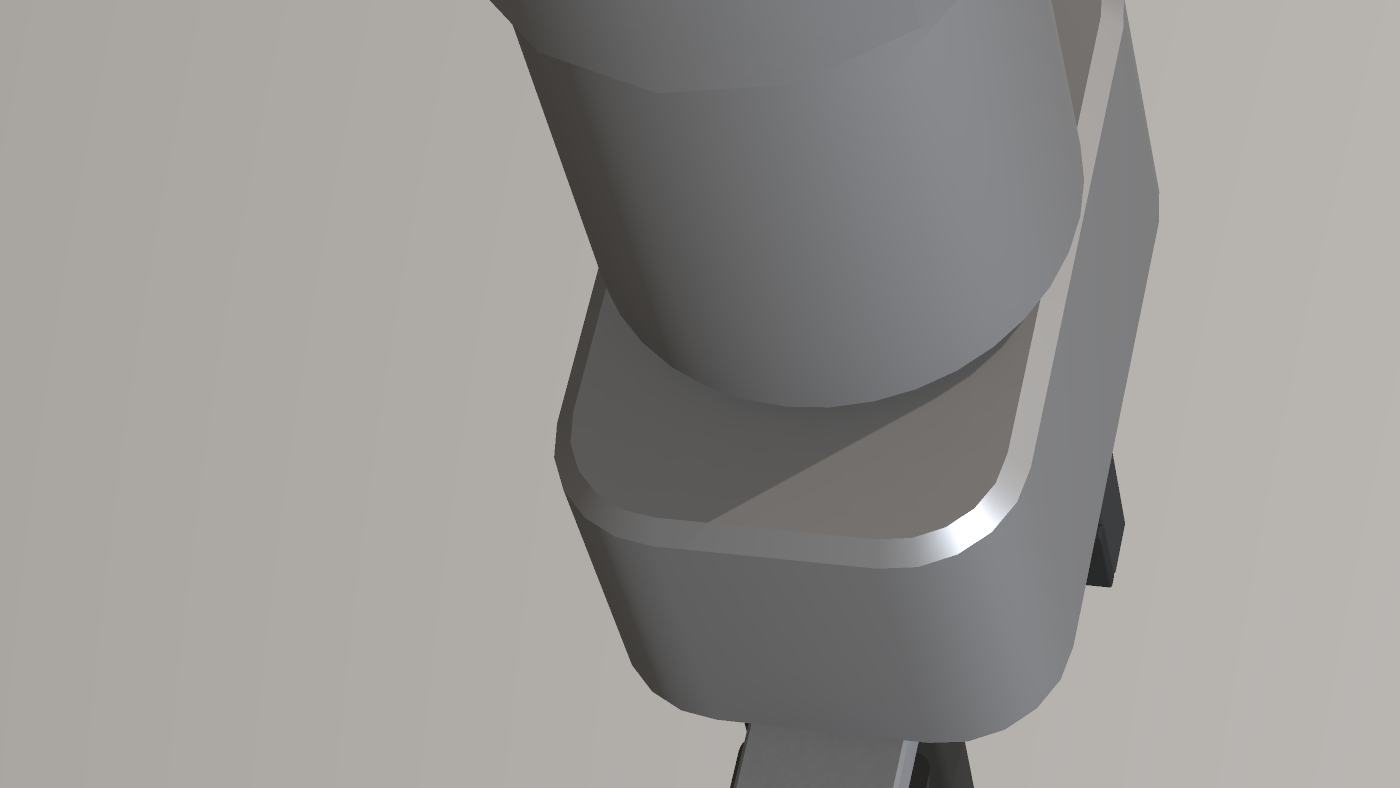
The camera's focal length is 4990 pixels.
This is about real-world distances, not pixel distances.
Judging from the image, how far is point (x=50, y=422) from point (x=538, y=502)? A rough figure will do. Around 17 cm, point to point.
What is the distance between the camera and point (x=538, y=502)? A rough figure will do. It's 175 cm away.
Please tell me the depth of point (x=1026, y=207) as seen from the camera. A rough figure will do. Point (x=1026, y=207) sits about 55 cm away.
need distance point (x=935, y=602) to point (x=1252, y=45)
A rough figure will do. Best guess: 122 cm.
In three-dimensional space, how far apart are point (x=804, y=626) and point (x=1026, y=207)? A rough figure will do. Close to 6 cm.
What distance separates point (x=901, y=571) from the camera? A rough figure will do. Approximately 56 cm.
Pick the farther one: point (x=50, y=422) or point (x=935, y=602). I'd go with point (x=50, y=422).
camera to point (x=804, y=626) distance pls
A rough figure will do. Around 57 cm.
